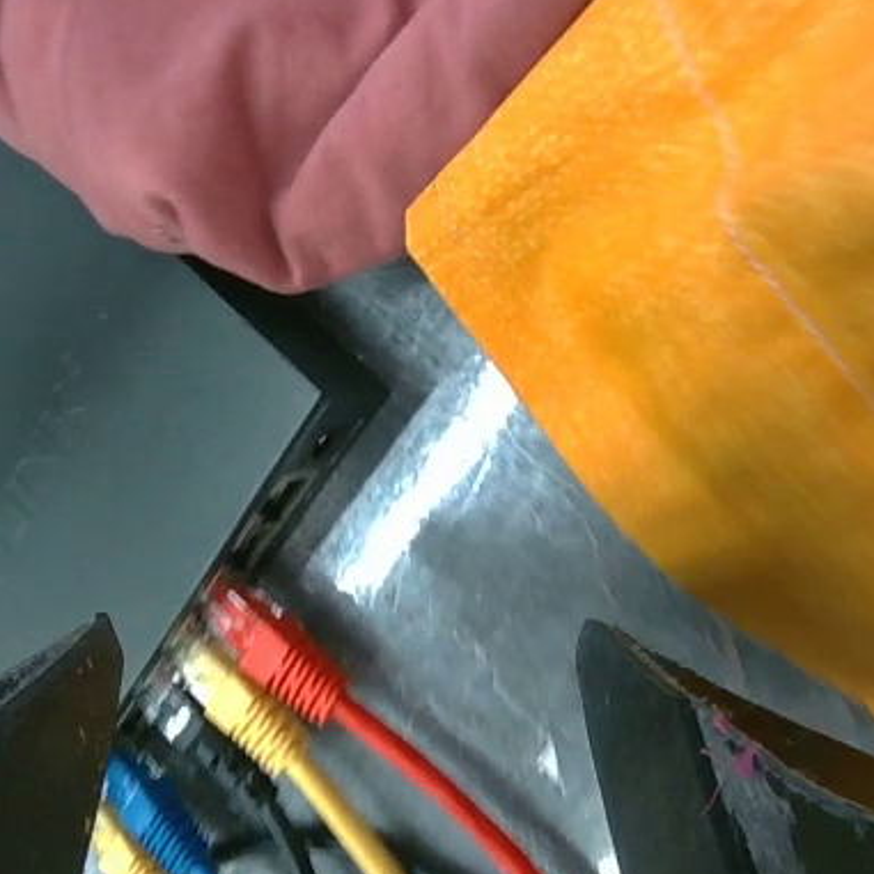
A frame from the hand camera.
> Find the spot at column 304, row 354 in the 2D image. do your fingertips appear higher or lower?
lower
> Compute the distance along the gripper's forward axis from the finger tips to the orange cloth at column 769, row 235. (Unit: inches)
0.3 in
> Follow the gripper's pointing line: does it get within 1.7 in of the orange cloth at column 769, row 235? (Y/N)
N
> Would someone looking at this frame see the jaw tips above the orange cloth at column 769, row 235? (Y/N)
N
